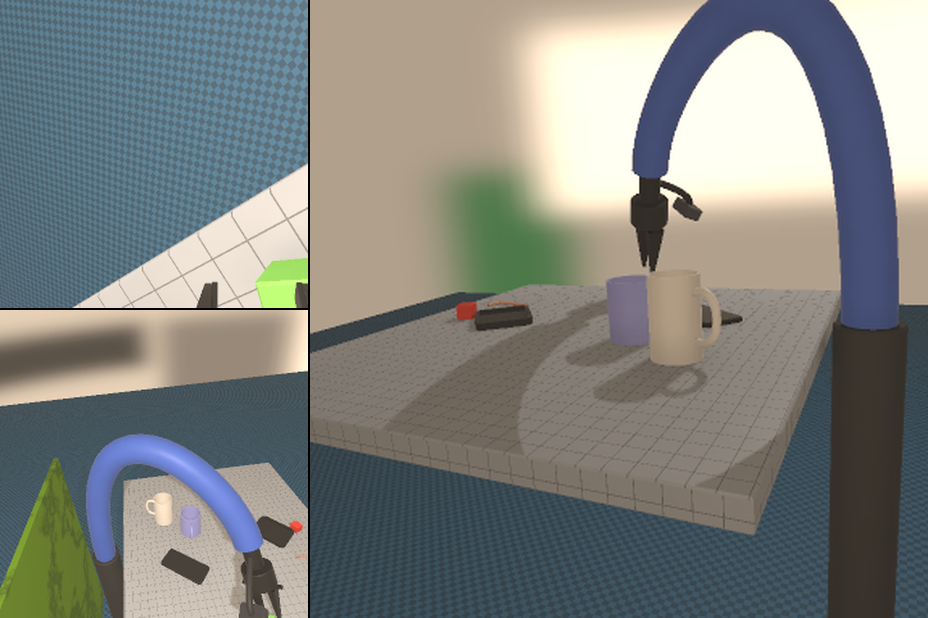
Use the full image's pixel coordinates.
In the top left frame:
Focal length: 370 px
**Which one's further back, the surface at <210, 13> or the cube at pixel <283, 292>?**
The surface at <210, 13>

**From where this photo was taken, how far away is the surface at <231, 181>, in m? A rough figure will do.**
1.18 m

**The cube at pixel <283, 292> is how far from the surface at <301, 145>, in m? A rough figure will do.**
0.97 m

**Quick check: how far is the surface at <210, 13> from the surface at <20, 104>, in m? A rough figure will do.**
0.92 m

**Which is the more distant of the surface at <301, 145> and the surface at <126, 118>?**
The surface at <126, 118>

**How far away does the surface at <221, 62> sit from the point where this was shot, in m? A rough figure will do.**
1.14 m

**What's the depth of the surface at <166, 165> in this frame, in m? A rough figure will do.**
1.32 m

